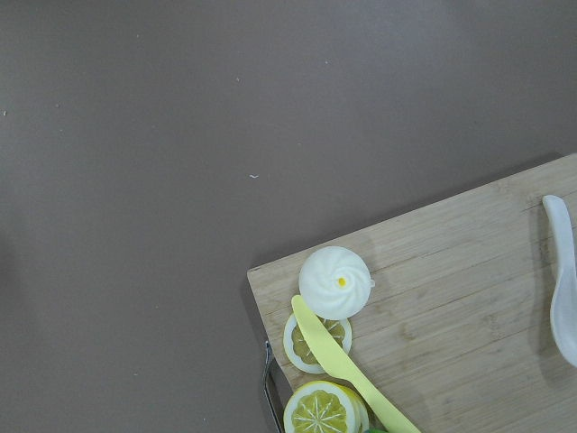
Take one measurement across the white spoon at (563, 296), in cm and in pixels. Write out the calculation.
Physical size ~ 14.2 cm
Opposite edges: (557, 197), (567, 361)
Apparent size = sqrt((567 - 557)**2 + (361 - 197)**2) = 164 px
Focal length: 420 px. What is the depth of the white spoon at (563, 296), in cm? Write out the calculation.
Distance from the camera = focal length * physical size / apparent size = 420 * 14.2 / 164 = 36.4 cm
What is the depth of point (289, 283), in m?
0.36
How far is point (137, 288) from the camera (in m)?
0.37
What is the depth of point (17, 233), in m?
0.37
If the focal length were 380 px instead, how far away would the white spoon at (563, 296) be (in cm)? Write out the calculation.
Distance from the camera = focal length * physical size / apparent size = 380 * 14.2 / 164 = 32.9 cm
